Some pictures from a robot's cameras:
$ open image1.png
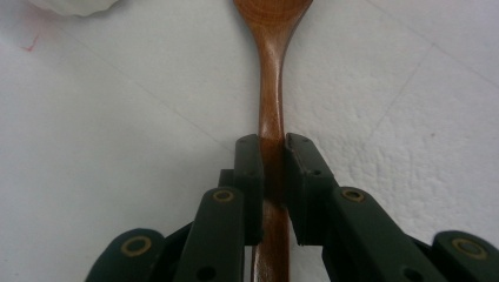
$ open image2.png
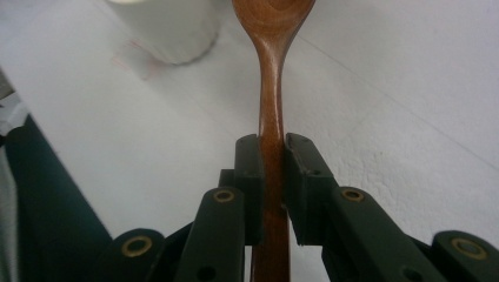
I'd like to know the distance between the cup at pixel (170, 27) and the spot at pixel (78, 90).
About 0.116 metres
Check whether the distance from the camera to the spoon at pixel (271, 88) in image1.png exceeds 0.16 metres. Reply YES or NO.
NO
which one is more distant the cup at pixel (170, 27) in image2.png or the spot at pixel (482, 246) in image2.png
The cup at pixel (170, 27) in image2.png
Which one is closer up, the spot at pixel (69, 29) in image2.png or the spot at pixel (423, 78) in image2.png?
The spot at pixel (423, 78) in image2.png
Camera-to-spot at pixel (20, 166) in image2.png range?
About 0.209 metres
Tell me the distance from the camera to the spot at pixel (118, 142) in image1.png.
About 0.114 metres
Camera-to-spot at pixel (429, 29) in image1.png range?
About 0.115 metres
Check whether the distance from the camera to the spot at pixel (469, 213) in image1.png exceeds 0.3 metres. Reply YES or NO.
NO
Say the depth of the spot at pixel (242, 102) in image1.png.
About 0.114 metres
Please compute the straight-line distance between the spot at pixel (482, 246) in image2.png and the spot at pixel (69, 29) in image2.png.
About 0.319 metres
